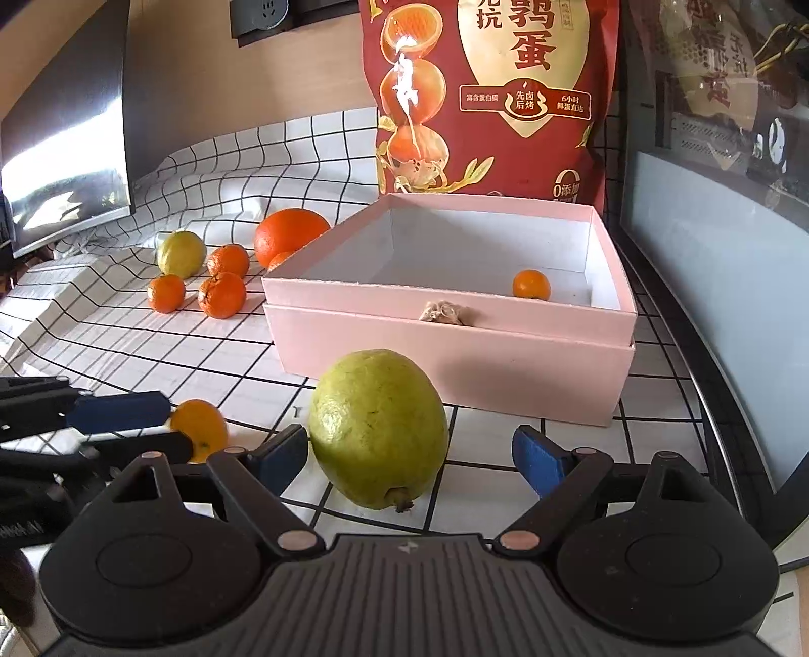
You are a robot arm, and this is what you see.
Q1. What distance is the beige tuft from the camera at?
A) 366 mm
B) 81 mm
C) 780 mm
D) 172 mm
A1. D

Q2. Planning a pinch grasp on the green guava: how wide is it?
A) 50 mm
B) 30 mm
A2. A

Q3. What is the Euclidean distance between the pink box at (455, 364) and the beige tuft at (445, 312)?
A) 86 mm
B) 147 mm
C) 50 mm
D) 29 mm
A3. D

Q4. Say which is nearer to the lens: the pink box or the green guava.
A) the pink box
B) the green guava
A4. B

